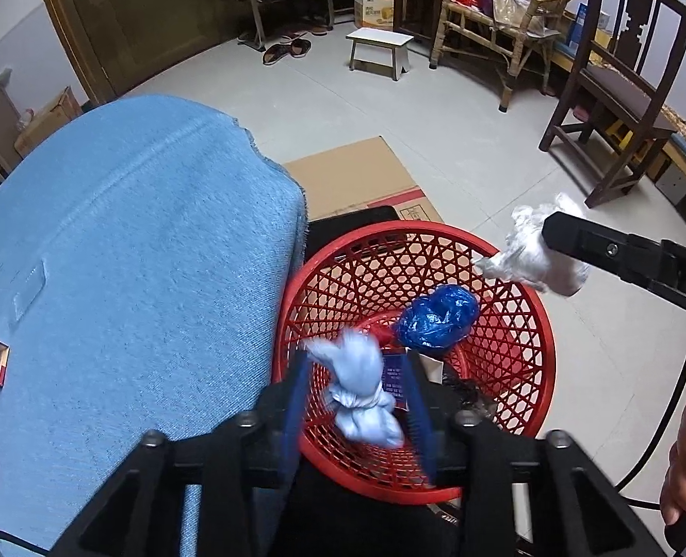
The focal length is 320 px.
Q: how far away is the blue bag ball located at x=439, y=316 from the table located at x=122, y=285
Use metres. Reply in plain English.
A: The segment joining the table located at x=122, y=285 and the blue bag ball located at x=439, y=316 has a length of 0.289 metres.
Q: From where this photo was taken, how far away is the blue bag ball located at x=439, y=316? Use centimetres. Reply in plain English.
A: Looking through the camera, the blue bag ball located at x=439, y=316 is about 29.4 centimetres away.
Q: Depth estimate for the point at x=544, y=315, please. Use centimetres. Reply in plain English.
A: Looking through the camera, the point at x=544, y=315 is about 23.8 centimetres away.
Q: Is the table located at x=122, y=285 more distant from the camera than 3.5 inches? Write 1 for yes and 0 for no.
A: 1
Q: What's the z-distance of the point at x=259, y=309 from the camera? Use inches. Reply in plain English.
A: From the viewpoint of this photo, the point at x=259, y=309 is 8.1 inches away.
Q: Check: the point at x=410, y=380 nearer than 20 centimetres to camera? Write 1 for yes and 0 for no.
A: 1
